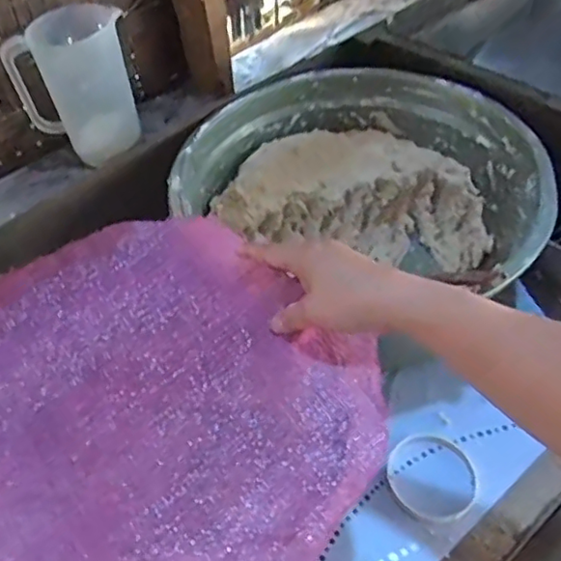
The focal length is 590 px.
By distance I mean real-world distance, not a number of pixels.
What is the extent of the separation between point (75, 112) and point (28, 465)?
1.714 ft

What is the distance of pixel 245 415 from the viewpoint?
17.39 inches

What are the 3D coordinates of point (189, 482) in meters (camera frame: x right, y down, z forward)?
(-0.064, 0.142, 0.411)

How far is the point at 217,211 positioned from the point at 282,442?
38.4 cm

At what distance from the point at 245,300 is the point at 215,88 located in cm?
50.6

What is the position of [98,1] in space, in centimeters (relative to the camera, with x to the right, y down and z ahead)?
(-23.6, -36.1, 74.9)

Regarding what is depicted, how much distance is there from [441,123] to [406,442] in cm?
41.8

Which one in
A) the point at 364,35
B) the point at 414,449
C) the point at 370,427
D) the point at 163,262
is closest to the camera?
the point at 370,427

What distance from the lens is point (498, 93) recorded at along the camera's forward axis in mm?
737

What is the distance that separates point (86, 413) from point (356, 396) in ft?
0.68

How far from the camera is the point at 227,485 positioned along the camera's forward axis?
1.337 feet

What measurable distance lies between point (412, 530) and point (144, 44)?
73.7cm

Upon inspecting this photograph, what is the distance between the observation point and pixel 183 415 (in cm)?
44.7

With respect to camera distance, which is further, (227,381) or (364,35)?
(364,35)

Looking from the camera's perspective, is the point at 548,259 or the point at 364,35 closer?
the point at 548,259

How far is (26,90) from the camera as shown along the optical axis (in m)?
0.73

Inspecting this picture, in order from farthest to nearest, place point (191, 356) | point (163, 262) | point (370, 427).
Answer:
point (163, 262), point (191, 356), point (370, 427)

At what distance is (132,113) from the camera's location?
0.81m

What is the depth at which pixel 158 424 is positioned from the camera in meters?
0.44

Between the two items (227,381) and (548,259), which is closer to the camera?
(227,381)

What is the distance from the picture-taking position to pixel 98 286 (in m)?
0.53

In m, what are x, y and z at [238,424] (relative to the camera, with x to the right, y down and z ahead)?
(-0.032, 0.107, 0.438)

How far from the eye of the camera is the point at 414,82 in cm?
79.0
